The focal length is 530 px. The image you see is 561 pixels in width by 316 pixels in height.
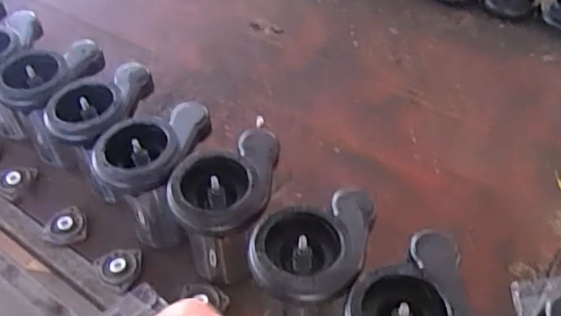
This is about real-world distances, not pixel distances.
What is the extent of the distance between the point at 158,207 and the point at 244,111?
29.6 centimetres

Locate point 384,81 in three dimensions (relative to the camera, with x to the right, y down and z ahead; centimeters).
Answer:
(21.1, -15.6, 106.2)

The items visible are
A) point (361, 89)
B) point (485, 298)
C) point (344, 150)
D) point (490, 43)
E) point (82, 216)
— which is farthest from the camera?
point (490, 43)

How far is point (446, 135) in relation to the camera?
38.10 inches

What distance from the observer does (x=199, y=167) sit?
700mm

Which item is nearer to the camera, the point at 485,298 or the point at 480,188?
the point at 485,298

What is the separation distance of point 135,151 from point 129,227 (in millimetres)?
161

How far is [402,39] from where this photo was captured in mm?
1156

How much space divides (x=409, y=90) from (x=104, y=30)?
727 mm

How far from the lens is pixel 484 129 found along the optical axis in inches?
38.18

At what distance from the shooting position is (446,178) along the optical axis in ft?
2.982

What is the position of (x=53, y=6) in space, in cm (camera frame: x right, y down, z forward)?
(-57.4, -38.3, 131.1)

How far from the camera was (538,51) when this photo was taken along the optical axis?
3.672 feet

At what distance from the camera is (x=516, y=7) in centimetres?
119.1

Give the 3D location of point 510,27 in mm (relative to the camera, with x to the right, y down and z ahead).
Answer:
(524, -297, 1191)

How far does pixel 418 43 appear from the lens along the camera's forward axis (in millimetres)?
1145

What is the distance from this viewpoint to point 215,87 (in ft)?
3.417

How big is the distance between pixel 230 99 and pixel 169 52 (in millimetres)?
231

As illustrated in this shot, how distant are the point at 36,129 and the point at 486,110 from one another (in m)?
0.822

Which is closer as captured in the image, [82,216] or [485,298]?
[485,298]

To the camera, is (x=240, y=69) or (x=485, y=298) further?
(x=240, y=69)

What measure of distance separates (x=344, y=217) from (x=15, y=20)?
73.2 centimetres

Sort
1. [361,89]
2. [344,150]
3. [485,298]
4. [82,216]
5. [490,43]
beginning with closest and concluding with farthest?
[485,298] < [82,216] < [344,150] < [361,89] < [490,43]
